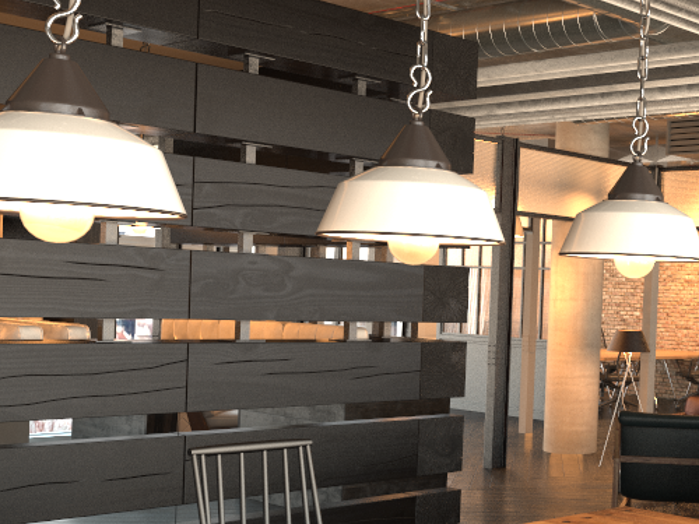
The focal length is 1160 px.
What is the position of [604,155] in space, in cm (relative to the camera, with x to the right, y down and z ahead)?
(229, -101, 1070)

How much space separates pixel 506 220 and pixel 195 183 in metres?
4.89

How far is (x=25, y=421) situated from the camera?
495 centimetres

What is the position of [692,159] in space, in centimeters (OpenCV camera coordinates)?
(326, -104, 1109)

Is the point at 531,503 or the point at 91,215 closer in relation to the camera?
the point at 91,215

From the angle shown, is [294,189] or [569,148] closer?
[294,189]

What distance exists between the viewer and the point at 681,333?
1643 centimetres

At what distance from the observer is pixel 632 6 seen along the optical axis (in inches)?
197

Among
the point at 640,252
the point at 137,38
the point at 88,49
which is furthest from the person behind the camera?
the point at 137,38

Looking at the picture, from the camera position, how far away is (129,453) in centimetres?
512

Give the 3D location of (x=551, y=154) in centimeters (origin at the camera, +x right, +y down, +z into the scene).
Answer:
(170, -95, 1011)

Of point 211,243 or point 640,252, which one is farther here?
point 211,243

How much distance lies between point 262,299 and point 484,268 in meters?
9.14

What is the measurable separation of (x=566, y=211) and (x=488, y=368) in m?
1.59

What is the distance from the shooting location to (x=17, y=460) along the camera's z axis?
488cm

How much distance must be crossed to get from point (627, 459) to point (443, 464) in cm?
129

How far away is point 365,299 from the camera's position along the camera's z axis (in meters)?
5.77

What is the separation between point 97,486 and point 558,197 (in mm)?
5974

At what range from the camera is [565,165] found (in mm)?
10215

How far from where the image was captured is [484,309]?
47.1 feet

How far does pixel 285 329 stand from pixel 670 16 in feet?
8.76

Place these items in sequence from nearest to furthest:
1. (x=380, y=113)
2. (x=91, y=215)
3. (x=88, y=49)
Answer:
1. (x=91, y=215)
2. (x=88, y=49)
3. (x=380, y=113)

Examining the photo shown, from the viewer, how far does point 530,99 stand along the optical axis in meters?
7.90
